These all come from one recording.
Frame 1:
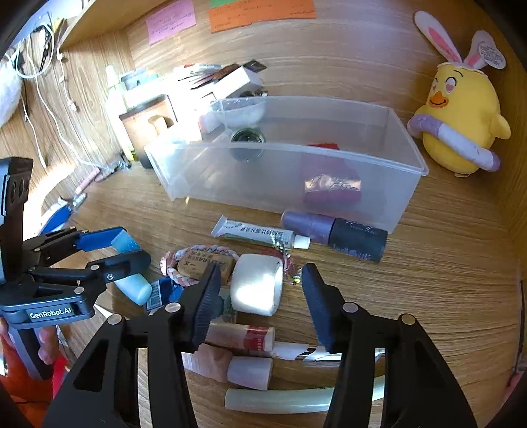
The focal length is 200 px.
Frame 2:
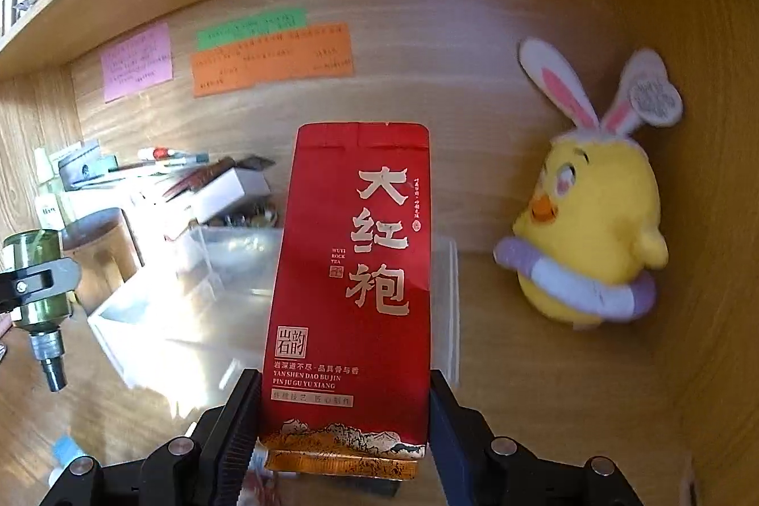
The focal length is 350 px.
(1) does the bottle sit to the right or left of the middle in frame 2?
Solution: left
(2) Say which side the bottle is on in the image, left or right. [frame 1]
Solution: right
